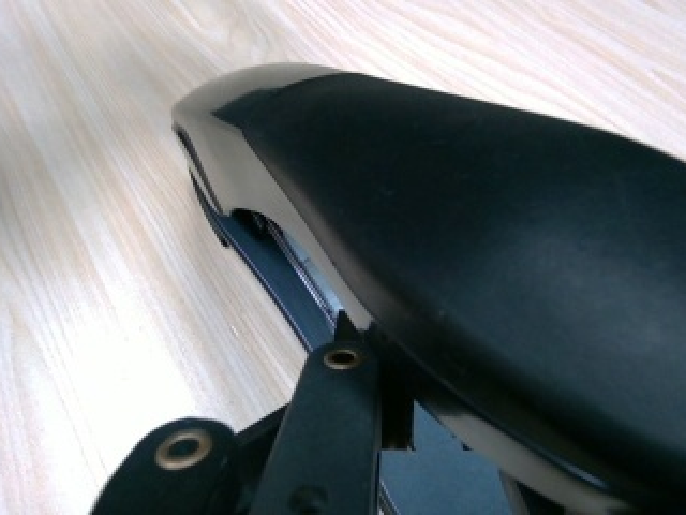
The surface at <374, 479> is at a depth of 5.5 centimetres.
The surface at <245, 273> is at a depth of 22.2 centimetres.
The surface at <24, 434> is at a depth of 19.5 centimetres.
